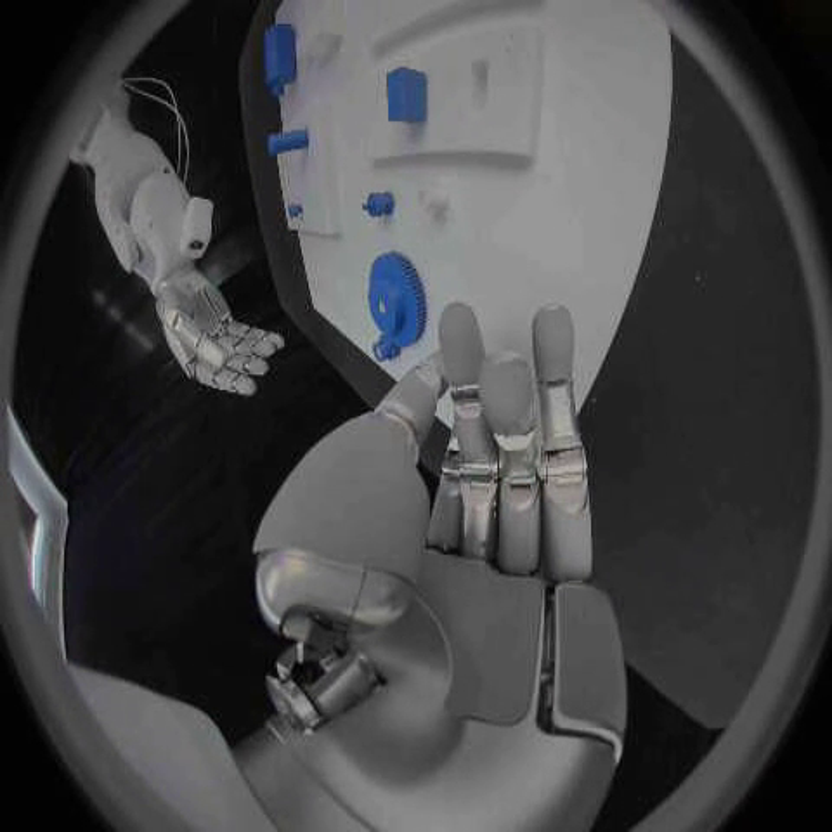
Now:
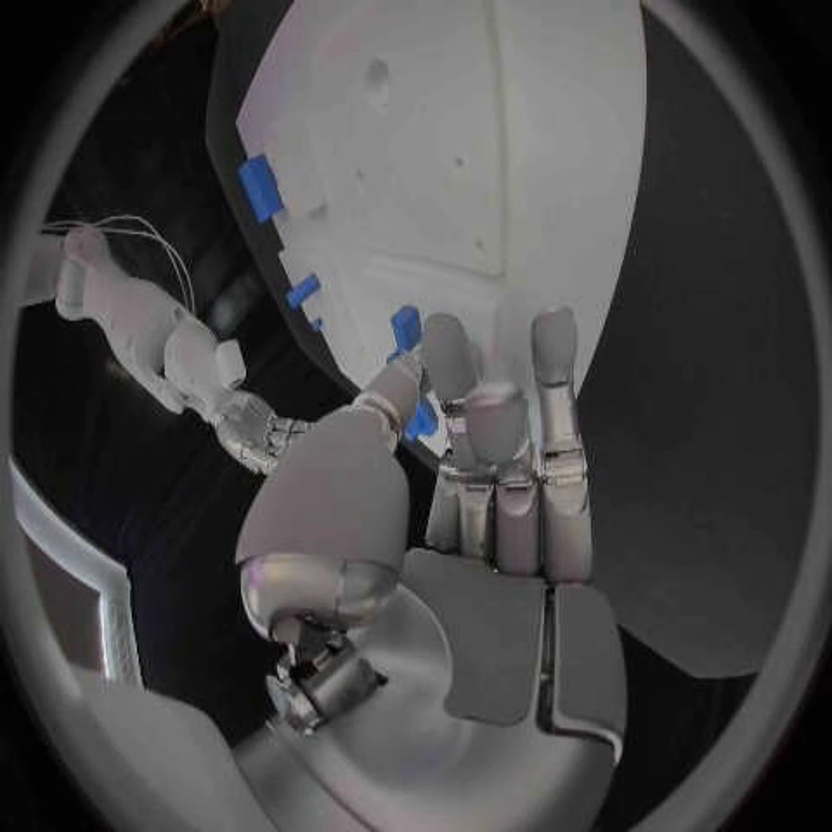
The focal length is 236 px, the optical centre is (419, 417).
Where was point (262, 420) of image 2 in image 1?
[213, 313]
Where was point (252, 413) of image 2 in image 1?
[204, 300]
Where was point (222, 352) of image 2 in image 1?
[192, 210]
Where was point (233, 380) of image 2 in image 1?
[192, 241]
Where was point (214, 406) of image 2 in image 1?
[164, 270]
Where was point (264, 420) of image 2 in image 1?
[216, 315]
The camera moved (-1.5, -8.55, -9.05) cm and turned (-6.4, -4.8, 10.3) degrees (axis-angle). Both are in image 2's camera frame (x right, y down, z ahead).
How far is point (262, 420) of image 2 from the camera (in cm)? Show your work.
In image 1: (213, 313)
Lens distortion: too large to triangulate
Depth ~ 31.5 cm
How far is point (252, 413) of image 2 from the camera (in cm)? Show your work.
In image 1: (204, 300)
Lens distortion: too large to triangulate
Depth ~ 30.3 cm
